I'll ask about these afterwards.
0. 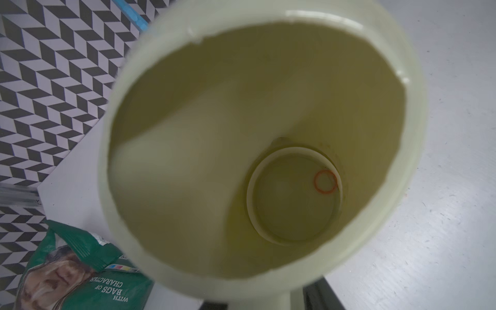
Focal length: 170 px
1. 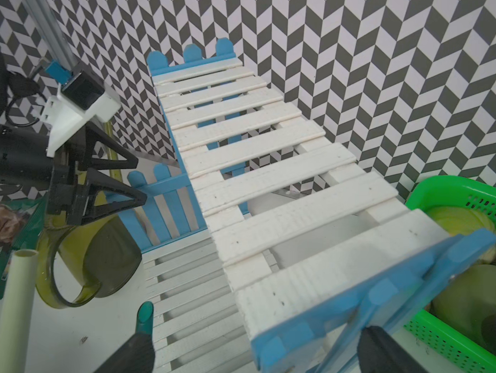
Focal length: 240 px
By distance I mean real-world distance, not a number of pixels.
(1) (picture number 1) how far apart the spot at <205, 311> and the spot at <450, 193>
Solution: approx. 419mm
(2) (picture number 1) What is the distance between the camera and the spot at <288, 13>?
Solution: approx. 364mm
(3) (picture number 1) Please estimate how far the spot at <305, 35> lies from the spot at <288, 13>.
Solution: approx. 38mm
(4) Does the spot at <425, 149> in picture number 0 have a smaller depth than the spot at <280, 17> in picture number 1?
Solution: yes
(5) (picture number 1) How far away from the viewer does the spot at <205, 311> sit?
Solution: approx. 299mm
